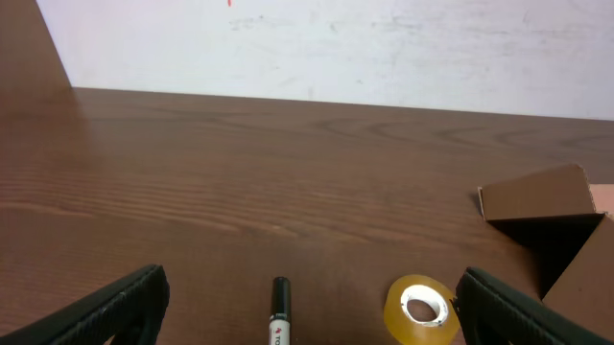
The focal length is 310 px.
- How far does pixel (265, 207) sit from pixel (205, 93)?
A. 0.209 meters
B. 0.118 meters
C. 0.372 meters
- C.
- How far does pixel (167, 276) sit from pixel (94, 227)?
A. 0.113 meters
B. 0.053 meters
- A.
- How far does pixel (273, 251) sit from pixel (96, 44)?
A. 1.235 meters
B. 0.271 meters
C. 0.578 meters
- C.
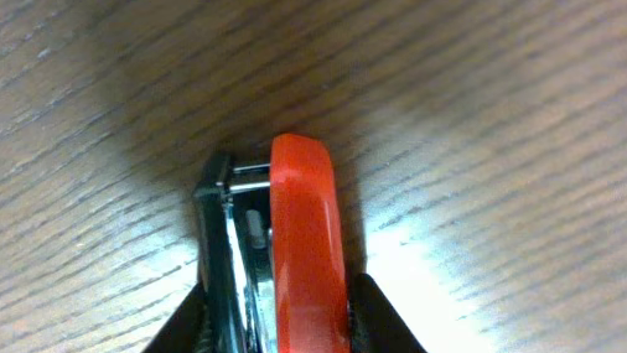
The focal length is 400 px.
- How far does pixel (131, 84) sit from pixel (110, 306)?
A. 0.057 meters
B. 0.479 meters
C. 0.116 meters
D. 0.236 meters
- A.
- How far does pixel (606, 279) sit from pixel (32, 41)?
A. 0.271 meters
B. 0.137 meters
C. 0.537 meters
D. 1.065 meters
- B.
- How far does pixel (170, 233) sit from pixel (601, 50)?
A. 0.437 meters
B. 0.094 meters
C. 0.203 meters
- B.
